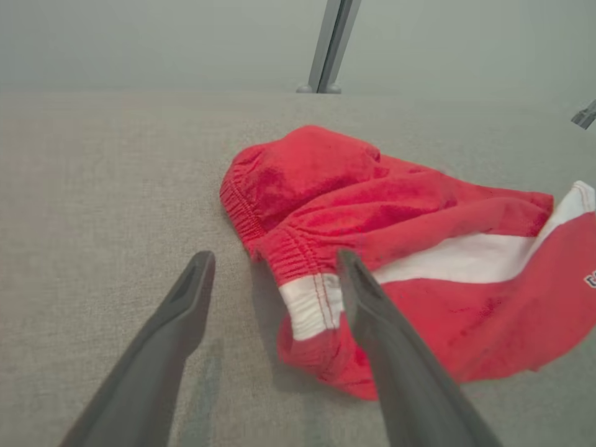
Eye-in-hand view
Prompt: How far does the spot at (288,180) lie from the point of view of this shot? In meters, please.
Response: 0.19 meters.

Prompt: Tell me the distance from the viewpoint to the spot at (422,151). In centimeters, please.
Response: 35 centimeters.

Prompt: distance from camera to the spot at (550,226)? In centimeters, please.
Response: 22 centimeters.

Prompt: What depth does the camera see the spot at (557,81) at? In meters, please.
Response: 0.92 meters.

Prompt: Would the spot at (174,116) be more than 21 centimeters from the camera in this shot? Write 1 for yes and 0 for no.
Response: 1

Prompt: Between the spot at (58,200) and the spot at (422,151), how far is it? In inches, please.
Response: 13 inches.

